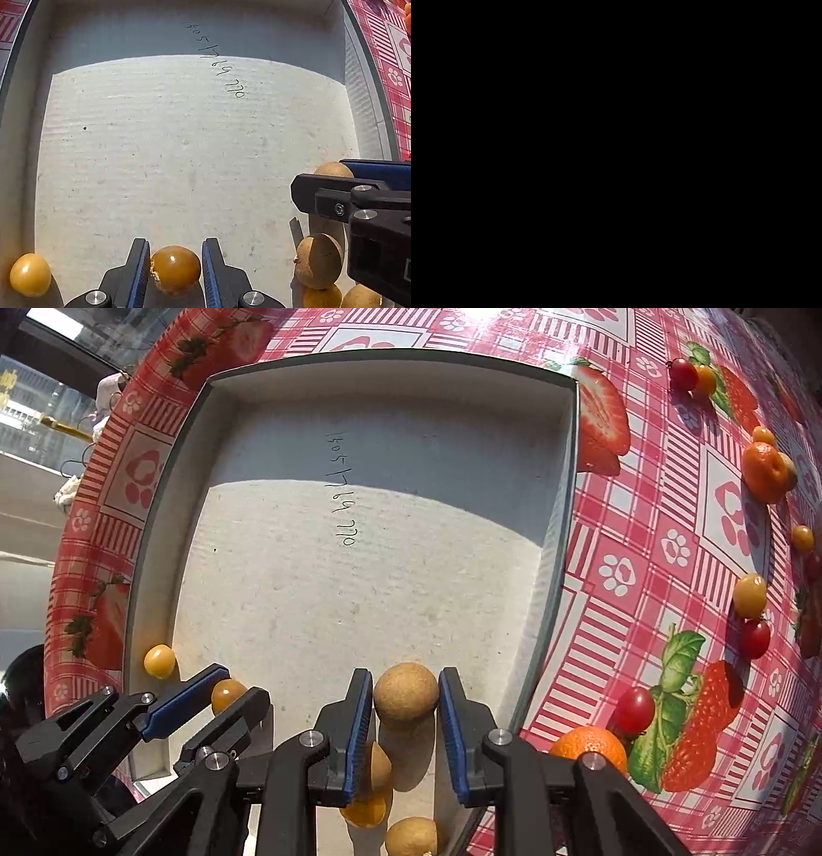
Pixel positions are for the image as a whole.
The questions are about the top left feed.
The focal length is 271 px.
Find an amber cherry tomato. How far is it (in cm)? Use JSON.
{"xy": [176, 268], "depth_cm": 10.9}
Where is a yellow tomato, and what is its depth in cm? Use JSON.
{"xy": [29, 274], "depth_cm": 10.6}
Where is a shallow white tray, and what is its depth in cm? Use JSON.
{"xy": [7, 123], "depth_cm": 11.3}
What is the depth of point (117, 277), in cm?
9.7
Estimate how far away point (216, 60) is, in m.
0.15
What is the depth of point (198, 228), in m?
0.13
